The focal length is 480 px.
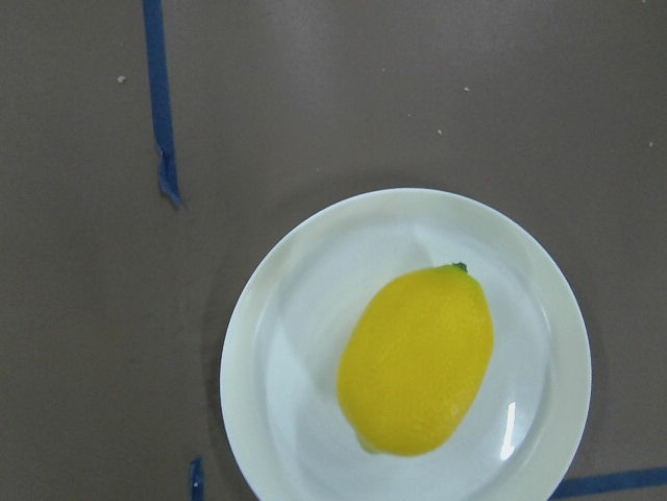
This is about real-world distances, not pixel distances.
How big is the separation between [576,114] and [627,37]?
0.055 m

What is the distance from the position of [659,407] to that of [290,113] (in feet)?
0.884

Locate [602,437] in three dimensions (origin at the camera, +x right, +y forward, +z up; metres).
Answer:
(0.154, 0.275, -0.106)

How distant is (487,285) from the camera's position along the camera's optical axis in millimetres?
264

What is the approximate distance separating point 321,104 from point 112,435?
21.1 centimetres

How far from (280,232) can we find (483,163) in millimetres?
119

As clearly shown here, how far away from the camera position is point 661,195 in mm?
278

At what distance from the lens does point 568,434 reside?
26.4 centimetres

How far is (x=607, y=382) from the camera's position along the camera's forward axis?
275mm

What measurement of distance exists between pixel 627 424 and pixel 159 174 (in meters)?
0.298

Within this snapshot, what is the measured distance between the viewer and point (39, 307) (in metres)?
0.256

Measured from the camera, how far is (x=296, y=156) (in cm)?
26.5

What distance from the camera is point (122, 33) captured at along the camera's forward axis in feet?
0.850

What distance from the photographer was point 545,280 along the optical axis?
0.264 m

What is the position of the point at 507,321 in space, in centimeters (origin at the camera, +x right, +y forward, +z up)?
(9.5, 26.5, -3.8)

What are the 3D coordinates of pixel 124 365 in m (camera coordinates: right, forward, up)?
(-0.112, 0.259, -0.061)

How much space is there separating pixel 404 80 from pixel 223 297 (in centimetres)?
15.6

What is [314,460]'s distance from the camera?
257 millimetres
